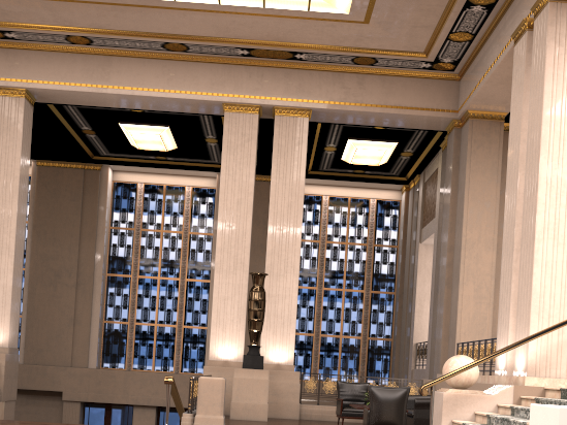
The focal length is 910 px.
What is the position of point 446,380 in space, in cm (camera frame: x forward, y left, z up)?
(1230, -225, -229)

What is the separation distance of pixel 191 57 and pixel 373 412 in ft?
29.4

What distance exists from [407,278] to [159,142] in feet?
24.8

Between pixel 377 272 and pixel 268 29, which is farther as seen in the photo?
pixel 377 272

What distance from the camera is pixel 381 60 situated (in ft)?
61.4

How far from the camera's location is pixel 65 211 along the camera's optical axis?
83.9 ft

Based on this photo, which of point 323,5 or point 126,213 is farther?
point 126,213

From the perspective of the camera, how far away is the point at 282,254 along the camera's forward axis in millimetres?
18730

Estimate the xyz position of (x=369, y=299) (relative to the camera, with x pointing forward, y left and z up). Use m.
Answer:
(25.94, -2.45, -2.48)

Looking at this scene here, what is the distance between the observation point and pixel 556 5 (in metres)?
12.9

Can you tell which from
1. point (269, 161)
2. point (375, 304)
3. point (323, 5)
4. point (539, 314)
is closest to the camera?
point (539, 314)

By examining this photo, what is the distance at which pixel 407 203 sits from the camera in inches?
1015

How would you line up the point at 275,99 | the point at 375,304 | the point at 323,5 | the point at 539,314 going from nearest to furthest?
the point at 539,314 < the point at 323,5 < the point at 275,99 < the point at 375,304

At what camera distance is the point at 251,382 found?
16.7 meters

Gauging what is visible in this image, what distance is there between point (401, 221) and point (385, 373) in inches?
172

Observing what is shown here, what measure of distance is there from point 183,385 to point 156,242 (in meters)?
4.24

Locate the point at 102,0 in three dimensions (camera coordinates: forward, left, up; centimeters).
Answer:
(1695, 319, 369)

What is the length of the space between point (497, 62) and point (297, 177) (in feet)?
15.9

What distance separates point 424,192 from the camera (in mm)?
23857

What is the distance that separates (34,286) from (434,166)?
11303 millimetres

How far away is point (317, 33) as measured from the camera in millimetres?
17779

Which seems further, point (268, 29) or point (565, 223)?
point (268, 29)

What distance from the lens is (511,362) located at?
13.1 metres
